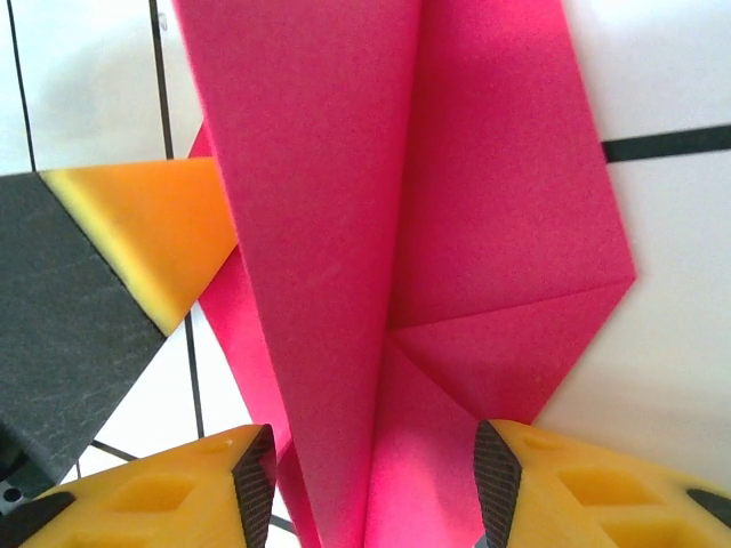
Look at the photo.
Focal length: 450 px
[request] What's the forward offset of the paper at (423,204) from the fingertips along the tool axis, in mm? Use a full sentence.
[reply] The fingertips would come level with the paper at (423,204) after a forward move of 24mm.
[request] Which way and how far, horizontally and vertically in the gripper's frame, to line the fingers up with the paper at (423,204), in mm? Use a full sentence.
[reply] The alignment correction needed for the paper at (423,204) in the gripper frame is 10mm right and 44mm up.
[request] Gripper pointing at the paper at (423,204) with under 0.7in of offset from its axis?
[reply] No
